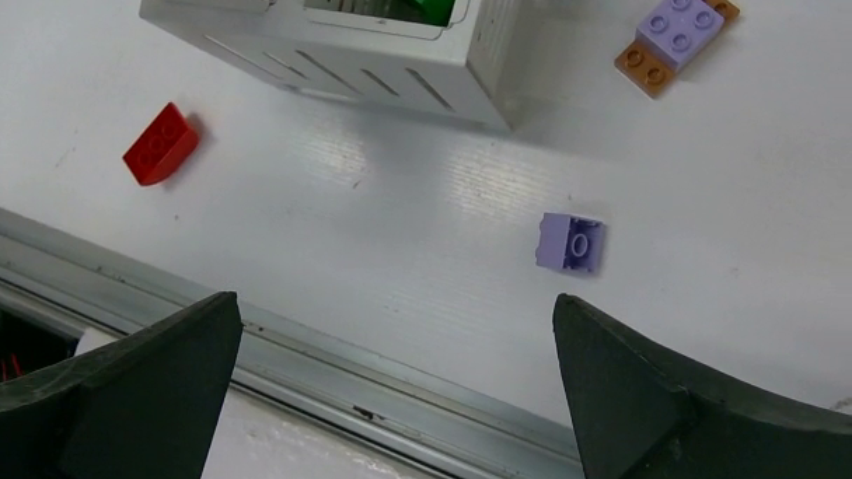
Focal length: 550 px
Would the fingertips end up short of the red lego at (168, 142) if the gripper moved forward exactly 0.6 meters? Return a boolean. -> False
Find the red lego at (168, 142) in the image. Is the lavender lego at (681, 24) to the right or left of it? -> right
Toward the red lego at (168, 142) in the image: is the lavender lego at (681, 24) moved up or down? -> down
